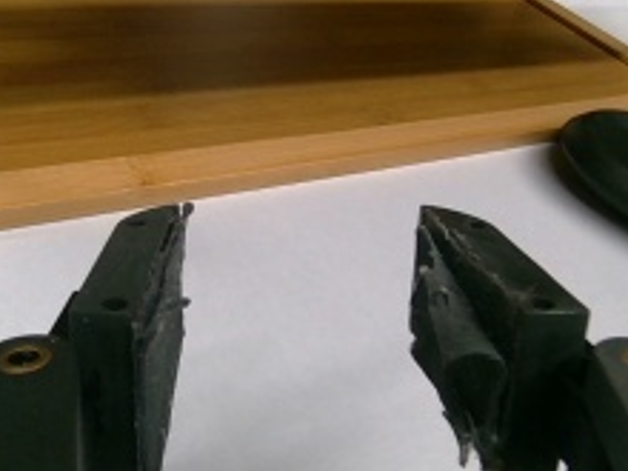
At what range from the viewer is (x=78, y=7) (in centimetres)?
31.9

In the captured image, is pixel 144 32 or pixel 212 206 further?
pixel 144 32

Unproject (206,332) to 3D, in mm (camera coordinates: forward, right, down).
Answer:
(196, -35, 31)

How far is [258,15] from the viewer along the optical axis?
364 mm

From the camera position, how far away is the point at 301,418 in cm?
18.4

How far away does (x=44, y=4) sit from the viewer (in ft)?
1.03

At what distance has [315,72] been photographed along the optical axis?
331 millimetres

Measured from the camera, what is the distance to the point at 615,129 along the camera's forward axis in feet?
1.08

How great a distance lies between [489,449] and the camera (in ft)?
0.28

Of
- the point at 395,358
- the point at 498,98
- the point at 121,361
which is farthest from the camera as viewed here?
the point at 498,98

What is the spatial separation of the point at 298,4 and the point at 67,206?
0.24 metres

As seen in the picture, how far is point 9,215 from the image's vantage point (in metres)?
0.20

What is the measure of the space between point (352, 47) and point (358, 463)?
0.26 m

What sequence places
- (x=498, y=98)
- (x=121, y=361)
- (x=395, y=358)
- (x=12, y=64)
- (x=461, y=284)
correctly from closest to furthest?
(x=121, y=361)
(x=461, y=284)
(x=395, y=358)
(x=12, y=64)
(x=498, y=98)

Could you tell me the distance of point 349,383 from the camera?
198mm

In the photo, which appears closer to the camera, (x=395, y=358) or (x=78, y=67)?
(x=395, y=358)

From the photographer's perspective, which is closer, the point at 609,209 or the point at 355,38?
the point at 609,209

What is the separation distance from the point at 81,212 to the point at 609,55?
0.39m

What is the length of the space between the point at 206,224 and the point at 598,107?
0.842 feet

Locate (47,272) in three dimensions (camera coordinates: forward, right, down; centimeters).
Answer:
(19.7, -8.8, 1.2)

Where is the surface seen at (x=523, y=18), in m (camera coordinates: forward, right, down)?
(0.466, 0.151, -0.158)

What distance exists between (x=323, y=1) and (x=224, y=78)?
0.14m

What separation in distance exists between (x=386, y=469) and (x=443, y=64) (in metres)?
0.27
